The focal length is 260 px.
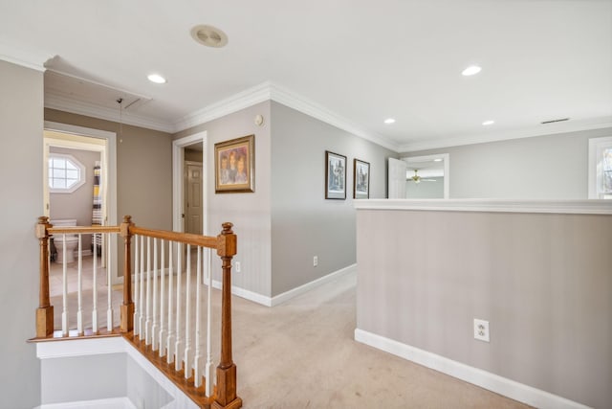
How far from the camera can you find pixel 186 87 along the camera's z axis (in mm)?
2820

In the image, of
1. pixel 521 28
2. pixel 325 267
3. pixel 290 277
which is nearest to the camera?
pixel 521 28

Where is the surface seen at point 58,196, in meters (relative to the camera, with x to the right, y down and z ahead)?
(-5.01, -0.16, 5.23)

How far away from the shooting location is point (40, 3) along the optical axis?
1644 mm

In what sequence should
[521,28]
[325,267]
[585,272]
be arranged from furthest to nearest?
[325,267]
[521,28]
[585,272]

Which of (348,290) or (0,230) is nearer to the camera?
(0,230)

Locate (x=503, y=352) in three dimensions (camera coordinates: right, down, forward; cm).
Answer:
(119, 88, 155)

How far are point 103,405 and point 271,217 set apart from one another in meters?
2.20

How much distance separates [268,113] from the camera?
110 inches

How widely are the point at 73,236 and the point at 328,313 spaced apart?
537cm

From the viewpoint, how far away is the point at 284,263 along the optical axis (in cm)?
299

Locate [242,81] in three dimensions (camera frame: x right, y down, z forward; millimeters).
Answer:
(-666, -1281, 2697)

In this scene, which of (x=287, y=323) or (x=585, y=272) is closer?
(x=585, y=272)

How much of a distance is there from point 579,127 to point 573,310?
427 centimetres

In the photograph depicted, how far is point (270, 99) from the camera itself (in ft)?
9.14

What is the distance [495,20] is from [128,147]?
4299mm

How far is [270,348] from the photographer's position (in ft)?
6.72

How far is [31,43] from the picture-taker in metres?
2.05

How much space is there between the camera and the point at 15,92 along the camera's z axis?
212 cm

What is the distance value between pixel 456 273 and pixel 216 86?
284 cm

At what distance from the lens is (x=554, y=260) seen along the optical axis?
142cm

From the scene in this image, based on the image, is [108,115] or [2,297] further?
[108,115]

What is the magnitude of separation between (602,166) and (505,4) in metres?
3.97
